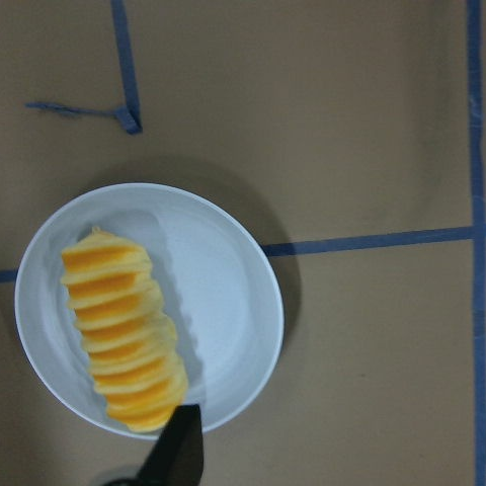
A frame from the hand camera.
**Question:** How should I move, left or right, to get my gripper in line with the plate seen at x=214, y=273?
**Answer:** For the plate seen at x=214, y=273, it's left.

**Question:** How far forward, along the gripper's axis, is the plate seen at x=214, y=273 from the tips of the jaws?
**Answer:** Around 20.8 cm forward.

